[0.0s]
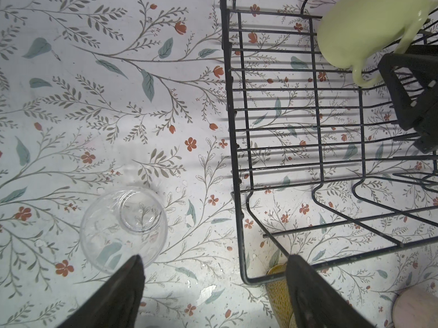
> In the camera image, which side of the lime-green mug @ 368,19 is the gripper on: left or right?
Left
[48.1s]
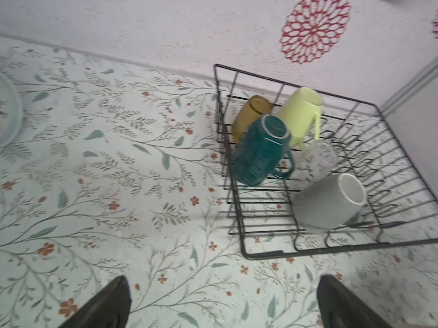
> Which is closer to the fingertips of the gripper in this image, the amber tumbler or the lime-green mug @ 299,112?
The amber tumbler
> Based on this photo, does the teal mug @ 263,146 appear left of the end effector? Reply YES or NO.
NO
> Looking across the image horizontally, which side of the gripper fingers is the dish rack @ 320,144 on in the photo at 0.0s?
Right
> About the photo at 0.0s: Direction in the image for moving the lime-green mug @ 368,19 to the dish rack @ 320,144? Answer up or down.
Down
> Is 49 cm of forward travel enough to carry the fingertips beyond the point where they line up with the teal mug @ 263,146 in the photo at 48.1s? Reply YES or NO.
YES
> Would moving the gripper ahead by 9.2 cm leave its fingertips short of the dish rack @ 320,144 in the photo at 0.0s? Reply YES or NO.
YES
